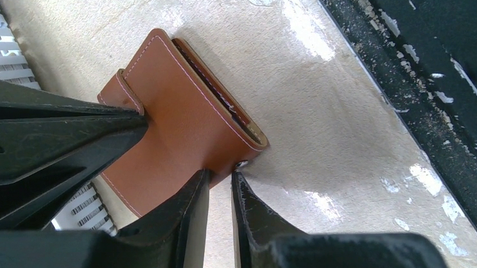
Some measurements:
- Along the line the hand is pointing, how far ahead of the fingertips does the brown leather snap wallet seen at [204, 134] lie (centimeters)? A rough figure will do.
- 1 cm
